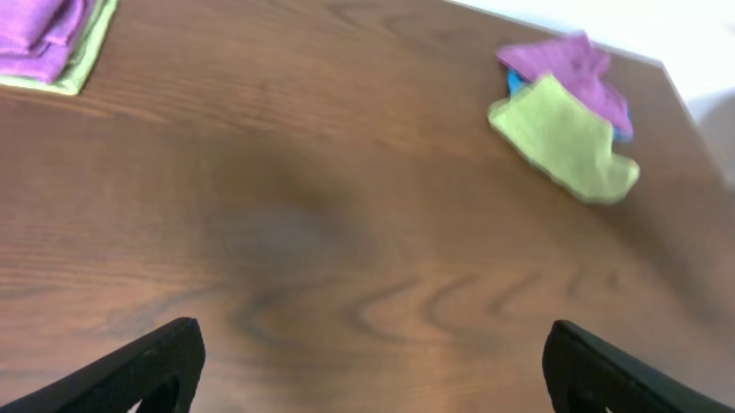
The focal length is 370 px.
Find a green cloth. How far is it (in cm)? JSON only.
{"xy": [559, 135], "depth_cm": 60.5}
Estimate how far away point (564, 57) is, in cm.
70.4
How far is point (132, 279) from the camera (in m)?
0.34
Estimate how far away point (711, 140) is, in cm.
88.3
